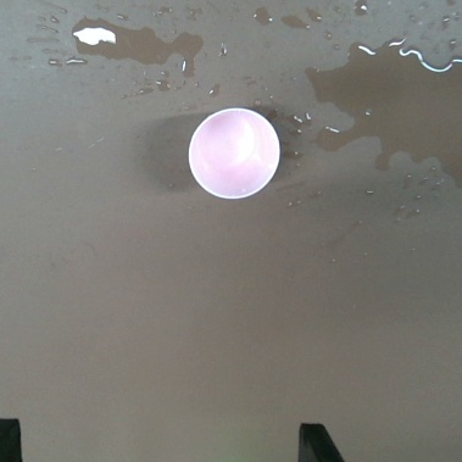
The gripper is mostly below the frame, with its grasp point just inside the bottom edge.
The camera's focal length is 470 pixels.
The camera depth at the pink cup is 46.8 centimeters.
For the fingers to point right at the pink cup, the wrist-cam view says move up.
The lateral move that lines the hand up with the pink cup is 5.2 centimeters right.
